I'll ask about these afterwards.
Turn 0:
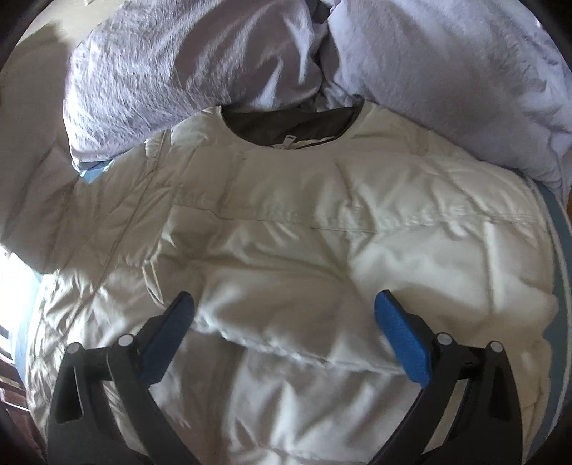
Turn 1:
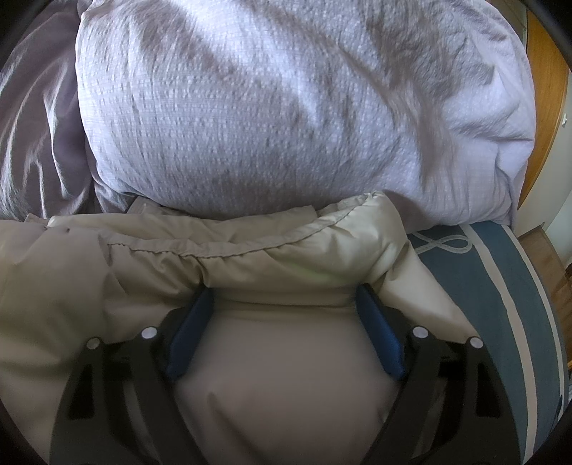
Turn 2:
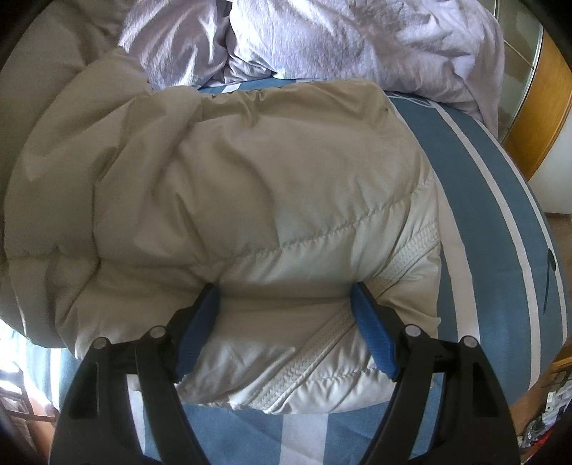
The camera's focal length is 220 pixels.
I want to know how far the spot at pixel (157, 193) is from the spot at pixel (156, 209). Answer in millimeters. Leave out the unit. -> 9
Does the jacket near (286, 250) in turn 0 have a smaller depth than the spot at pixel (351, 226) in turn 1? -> No.
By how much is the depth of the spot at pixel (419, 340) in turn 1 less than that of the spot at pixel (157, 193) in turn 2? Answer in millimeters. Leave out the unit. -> 39
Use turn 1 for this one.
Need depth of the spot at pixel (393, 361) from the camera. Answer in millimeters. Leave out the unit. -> 63
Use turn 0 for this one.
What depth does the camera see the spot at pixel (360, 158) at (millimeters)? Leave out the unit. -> 188
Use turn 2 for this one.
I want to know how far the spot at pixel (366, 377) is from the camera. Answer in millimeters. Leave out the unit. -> 88
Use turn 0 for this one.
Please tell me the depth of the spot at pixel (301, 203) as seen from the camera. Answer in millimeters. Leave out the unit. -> 170
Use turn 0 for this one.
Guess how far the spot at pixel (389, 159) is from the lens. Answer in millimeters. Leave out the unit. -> 183
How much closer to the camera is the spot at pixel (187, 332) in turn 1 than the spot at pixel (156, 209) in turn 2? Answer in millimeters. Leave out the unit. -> 23
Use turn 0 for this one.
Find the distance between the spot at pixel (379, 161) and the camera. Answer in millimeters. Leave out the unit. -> 183
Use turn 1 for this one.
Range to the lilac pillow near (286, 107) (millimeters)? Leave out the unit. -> 90
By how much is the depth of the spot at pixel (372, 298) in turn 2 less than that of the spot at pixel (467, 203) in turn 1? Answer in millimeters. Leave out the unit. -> 64
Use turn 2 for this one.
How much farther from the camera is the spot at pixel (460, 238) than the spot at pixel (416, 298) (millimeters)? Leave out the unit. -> 65
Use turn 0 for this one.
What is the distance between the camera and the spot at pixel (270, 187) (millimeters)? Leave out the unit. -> 184
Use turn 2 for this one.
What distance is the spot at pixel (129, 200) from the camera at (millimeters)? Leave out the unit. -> 90
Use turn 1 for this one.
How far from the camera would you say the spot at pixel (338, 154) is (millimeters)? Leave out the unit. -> 110
